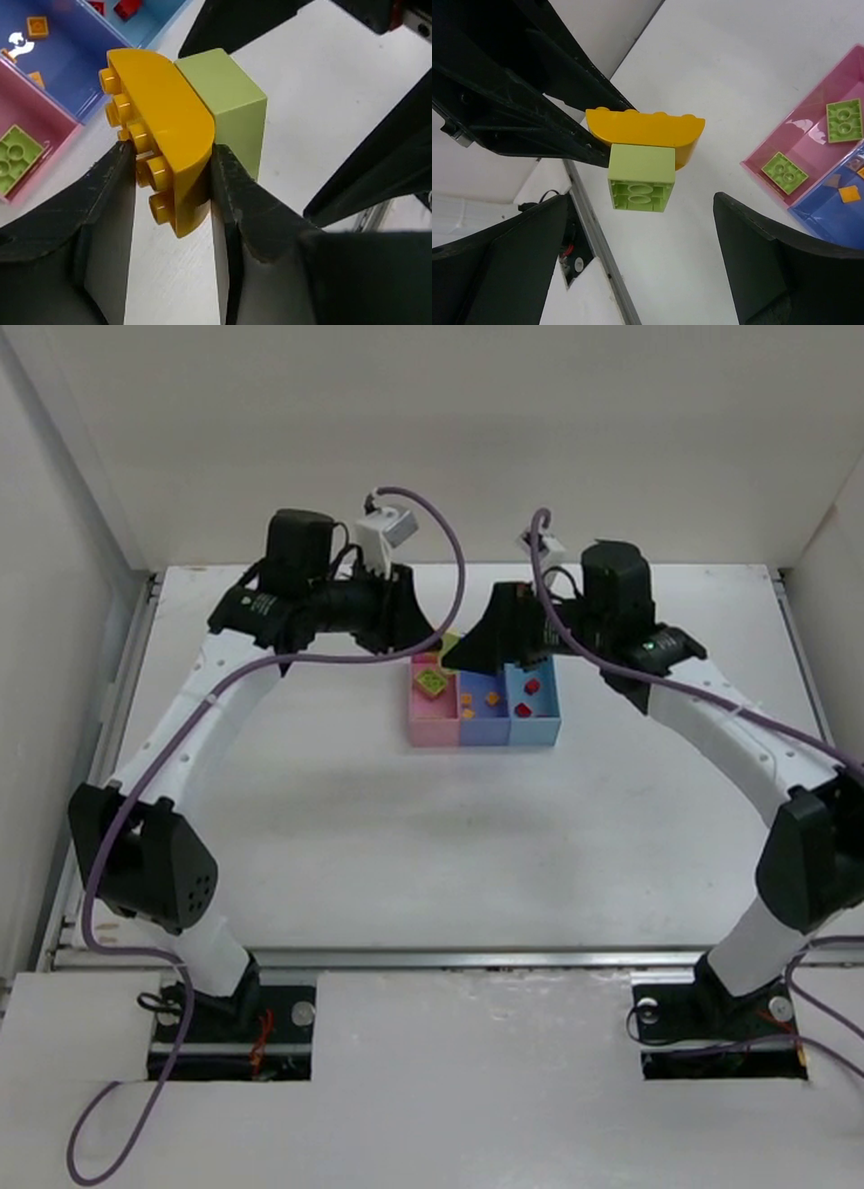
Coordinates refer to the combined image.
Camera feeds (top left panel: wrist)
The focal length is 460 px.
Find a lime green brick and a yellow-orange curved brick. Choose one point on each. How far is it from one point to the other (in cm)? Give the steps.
Lime green brick: at (224, 110), depth: about 14.0 cm
Yellow-orange curved brick: at (160, 134), depth: about 13.3 cm
Offset across the image: about 2.0 cm
Depth offset = 14.0 - 13.3 = 0.7 cm
Straight-line distance = sqrt(offset across the image^2 + depth offset^2) = sqrt(2.0^2 + 0.7^2) = 2.1 cm
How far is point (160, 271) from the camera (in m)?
0.416
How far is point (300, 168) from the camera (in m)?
0.502
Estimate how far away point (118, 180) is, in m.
0.112
